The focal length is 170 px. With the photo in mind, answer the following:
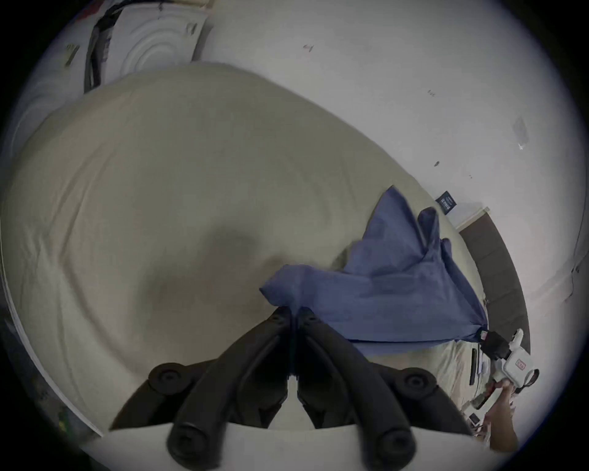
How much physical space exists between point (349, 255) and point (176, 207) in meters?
0.203

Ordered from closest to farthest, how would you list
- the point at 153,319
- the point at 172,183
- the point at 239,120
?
the point at 153,319, the point at 172,183, the point at 239,120

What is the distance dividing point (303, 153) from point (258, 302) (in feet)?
0.858

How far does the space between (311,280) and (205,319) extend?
0.100 m

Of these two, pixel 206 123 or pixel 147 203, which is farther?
pixel 206 123

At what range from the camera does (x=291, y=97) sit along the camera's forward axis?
54.1 cm

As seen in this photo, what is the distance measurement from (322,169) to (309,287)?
21.7 centimetres

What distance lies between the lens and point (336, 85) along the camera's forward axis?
0.652 metres

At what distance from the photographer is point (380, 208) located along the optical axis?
0.312 m

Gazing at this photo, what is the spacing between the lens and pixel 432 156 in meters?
0.764

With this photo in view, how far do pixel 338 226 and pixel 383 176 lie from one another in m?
0.345

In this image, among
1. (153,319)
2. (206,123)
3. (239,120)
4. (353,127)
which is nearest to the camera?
(153,319)

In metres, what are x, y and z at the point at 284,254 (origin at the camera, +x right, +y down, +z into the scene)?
(-0.011, 0.018, 0.173)

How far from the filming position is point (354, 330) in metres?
0.165

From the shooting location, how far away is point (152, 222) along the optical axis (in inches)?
4.87

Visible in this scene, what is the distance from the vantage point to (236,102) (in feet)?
0.996

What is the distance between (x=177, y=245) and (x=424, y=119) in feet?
3.770

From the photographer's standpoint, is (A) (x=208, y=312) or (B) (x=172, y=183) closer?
(A) (x=208, y=312)

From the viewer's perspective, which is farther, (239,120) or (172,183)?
(239,120)

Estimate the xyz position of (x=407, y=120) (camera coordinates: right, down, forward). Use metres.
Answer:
(0.610, -0.628, 0.673)

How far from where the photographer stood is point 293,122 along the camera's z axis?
0.362m

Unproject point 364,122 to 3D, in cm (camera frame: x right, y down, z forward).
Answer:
(37.7, -61.8, 76.3)

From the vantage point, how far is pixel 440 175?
2.698 ft
